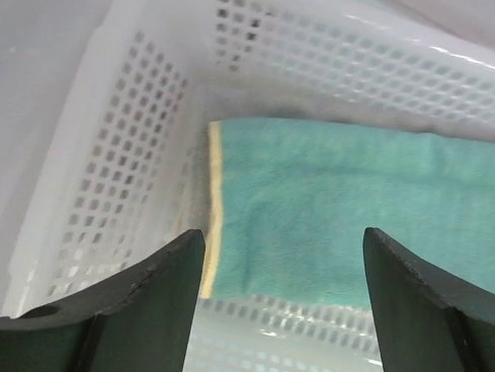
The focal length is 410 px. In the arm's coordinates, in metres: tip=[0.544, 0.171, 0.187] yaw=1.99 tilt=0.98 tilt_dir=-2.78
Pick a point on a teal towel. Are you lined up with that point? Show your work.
Teal towel: pixel (384, 215)
Going straight down, the gripper lands at: (270, 219)
Gap right in the image ≈ 0.082 m
Gap up in the image ≈ 0.002 m
Image right, in the arm's axes = (cos(yaw), sin(yaw)) = (cos(1.99), sin(1.99)) = (-0.407, 0.913)
Image up, in the arm's axes = (-sin(yaw), cos(yaw)) = (-0.913, -0.407)
Move = gap right * image right + gap up * image up = 0.082 * (-0.407, 0.913) + 0.002 * (-0.913, -0.407) = (-0.035, 0.074) m
New position = tip + move = (0.544, 0.171) + (-0.035, 0.074) = (0.509, 0.245) m
Length of the move = sqrt((-0.035)^2 + 0.074^2) = 0.082 m
Lined up (within 0.02 m)? 0.082 >= 0.02, so no
